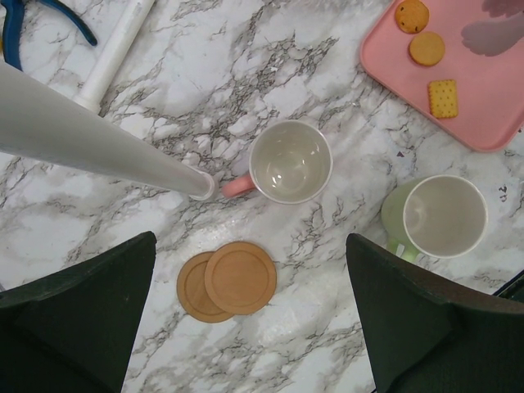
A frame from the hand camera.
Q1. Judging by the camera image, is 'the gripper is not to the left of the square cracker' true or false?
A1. false

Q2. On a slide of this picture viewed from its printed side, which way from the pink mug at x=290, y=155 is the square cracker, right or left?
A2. right

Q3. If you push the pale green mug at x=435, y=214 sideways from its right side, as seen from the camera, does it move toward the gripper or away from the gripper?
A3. toward the gripper

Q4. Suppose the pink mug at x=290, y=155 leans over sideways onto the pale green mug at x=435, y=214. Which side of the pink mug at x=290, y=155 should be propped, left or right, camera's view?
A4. right

